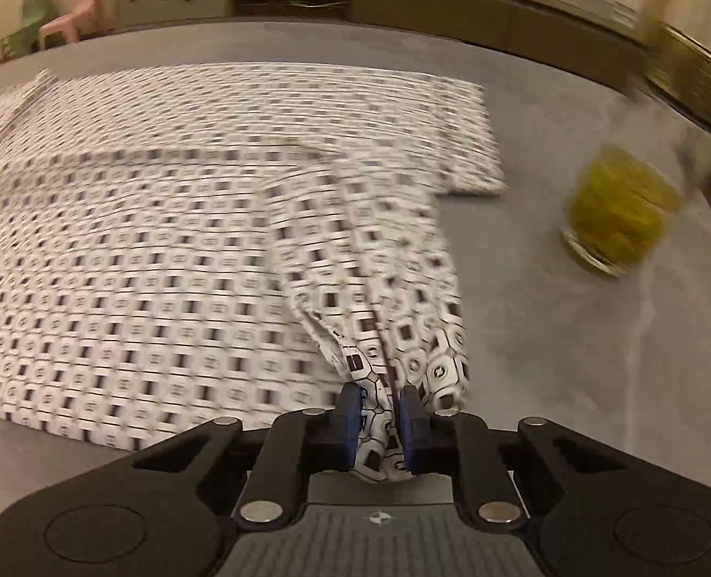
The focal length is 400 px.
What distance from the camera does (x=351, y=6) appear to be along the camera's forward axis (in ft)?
3.998

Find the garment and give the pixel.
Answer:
(168, 260)

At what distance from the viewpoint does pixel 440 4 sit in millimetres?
1137

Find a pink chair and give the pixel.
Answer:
(68,18)

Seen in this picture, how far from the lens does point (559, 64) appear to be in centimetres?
118.8

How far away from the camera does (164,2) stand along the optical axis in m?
1.235

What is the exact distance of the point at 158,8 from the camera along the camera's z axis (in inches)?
49.48

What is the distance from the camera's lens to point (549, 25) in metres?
1.084

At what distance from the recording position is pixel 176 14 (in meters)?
1.279

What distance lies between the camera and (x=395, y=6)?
46.35 inches
